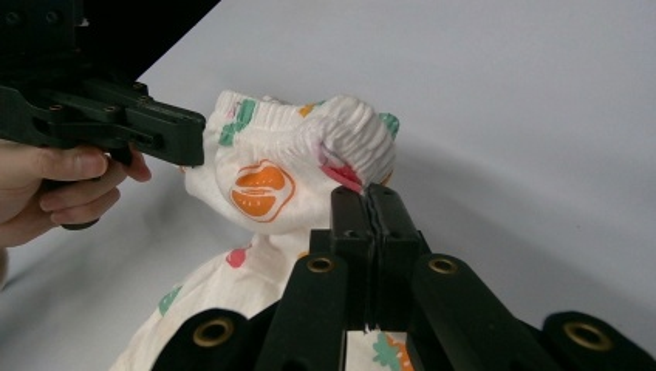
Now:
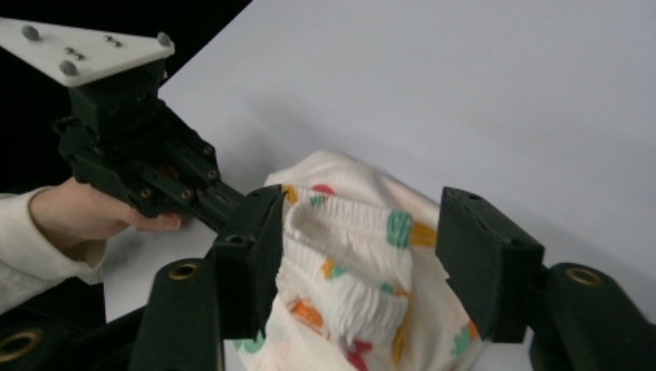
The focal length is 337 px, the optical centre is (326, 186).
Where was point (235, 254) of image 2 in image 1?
on the gripper
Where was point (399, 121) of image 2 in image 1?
hidden
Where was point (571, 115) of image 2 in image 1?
[476, 186]
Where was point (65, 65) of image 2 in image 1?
out of view
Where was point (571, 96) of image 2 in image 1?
[477, 165]
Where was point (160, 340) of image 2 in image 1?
on the gripper
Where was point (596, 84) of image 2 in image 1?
[499, 152]
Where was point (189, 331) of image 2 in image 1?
on the gripper
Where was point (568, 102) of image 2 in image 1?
[474, 172]
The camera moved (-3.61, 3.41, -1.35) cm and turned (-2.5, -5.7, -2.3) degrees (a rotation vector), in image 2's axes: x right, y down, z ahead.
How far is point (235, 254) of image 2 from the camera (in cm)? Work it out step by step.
Match in image 1: it moves with the camera, so can't triangulate
Depth by eye: about 6.9 cm
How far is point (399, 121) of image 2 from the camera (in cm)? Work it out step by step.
Match in image 1: hidden, so can't triangulate
Depth by eye: about 23.6 cm
